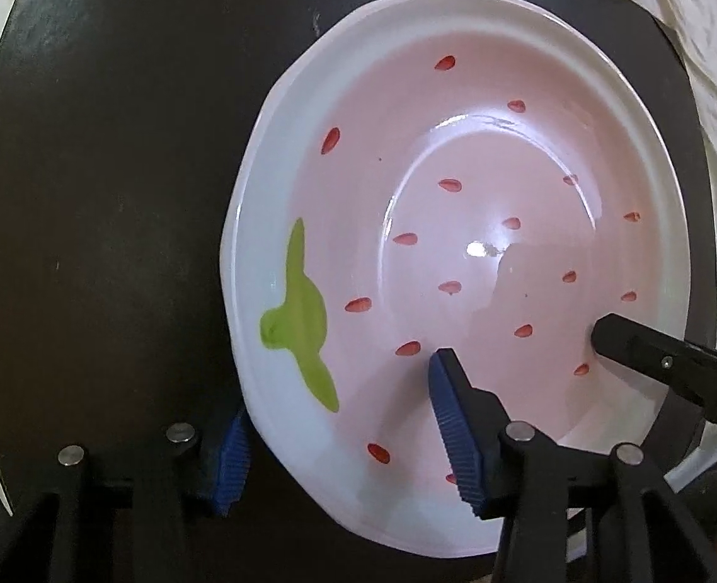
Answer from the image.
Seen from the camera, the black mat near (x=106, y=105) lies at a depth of 11 centimeters.
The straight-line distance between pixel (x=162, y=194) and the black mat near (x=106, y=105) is 4 centimeters.
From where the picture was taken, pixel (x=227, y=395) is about 9 centimeters away.
